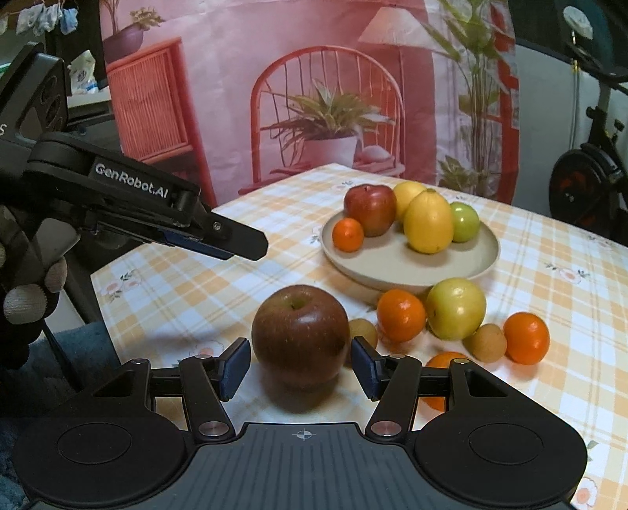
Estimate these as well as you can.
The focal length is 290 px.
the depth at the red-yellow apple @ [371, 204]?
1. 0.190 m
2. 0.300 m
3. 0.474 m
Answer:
2. 0.300 m
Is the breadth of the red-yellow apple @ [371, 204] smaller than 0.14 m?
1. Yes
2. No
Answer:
1. Yes
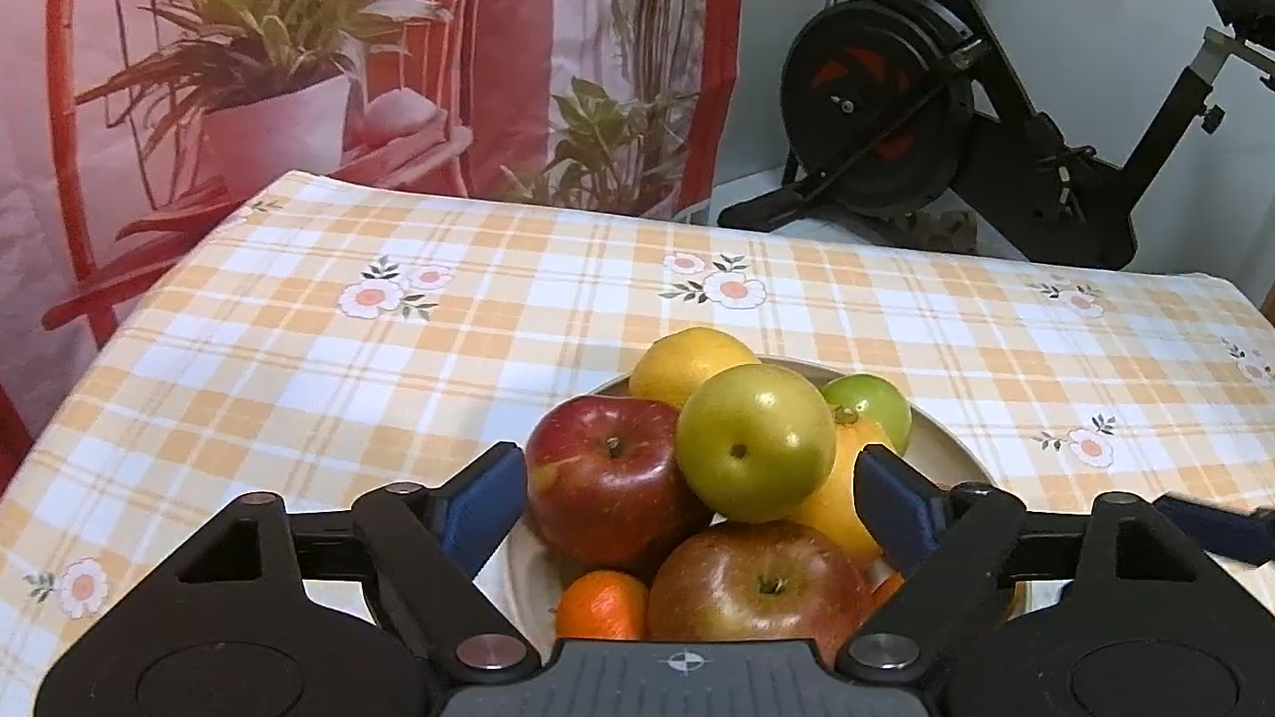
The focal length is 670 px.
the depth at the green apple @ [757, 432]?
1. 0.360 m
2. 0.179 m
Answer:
2. 0.179 m
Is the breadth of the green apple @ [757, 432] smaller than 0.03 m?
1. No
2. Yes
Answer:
1. No
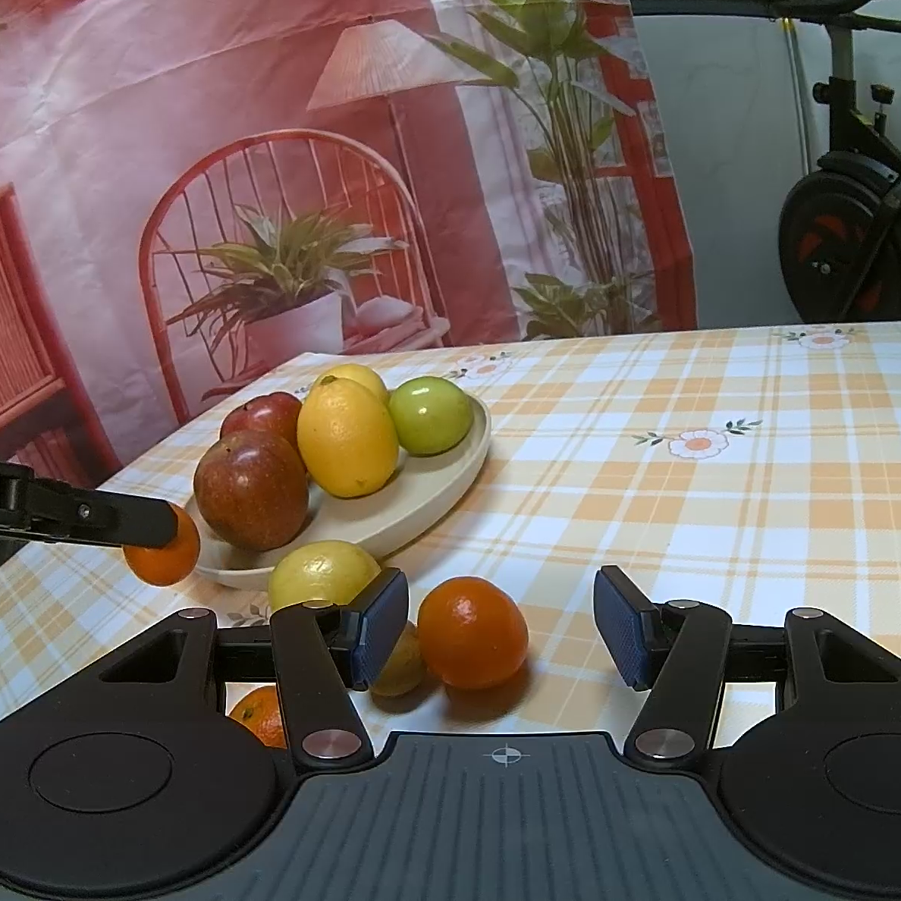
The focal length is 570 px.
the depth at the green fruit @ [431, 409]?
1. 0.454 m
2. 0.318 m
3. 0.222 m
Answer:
2. 0.318 m
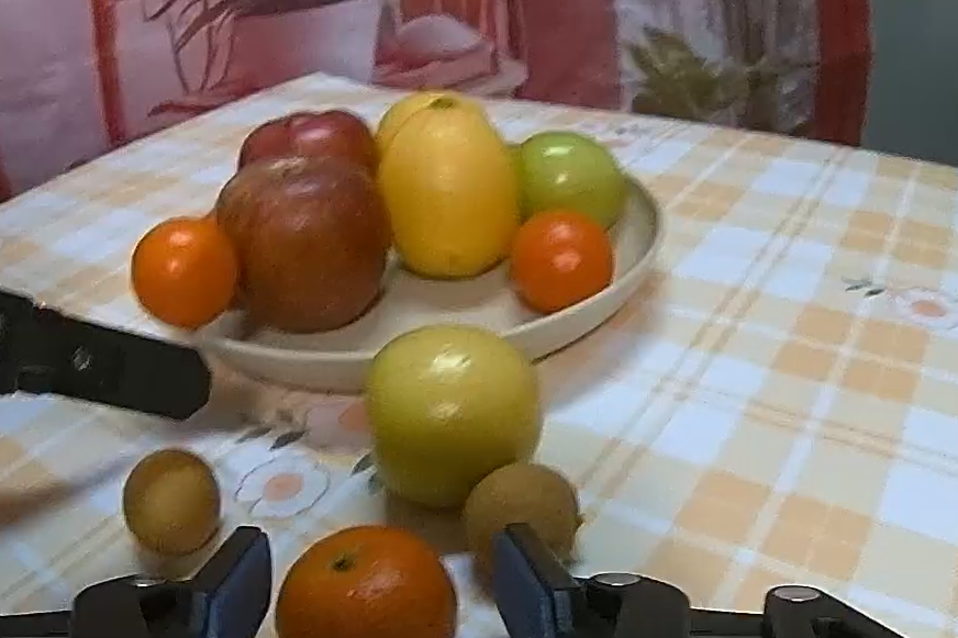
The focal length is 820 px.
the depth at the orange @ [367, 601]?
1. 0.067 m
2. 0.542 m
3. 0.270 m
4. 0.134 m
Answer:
4. 0.134 m
